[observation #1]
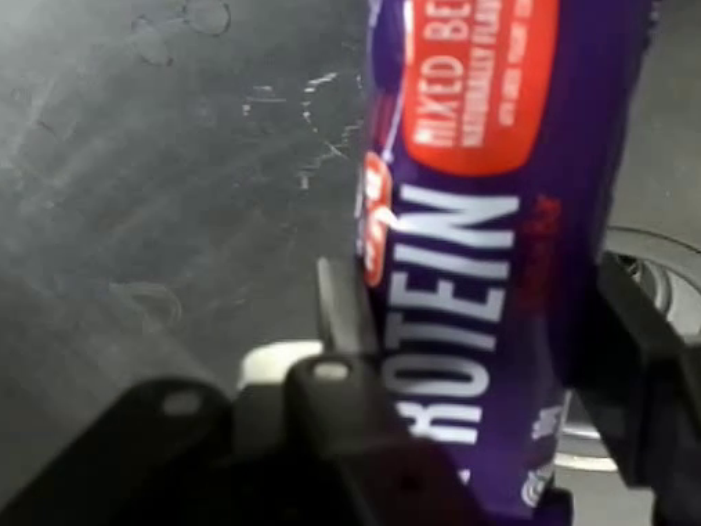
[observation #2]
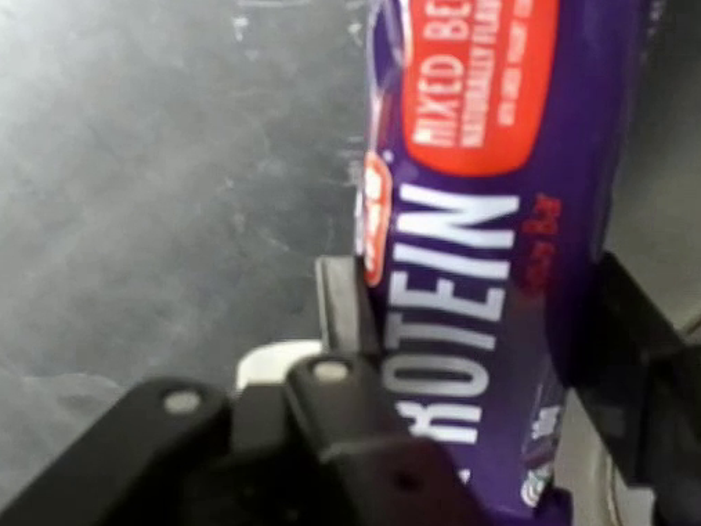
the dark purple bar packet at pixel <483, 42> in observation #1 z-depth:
0.125 m
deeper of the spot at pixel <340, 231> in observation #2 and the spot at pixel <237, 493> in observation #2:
The spot at pixel <340, 231> in observation #2
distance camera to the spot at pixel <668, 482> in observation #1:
0.127 m
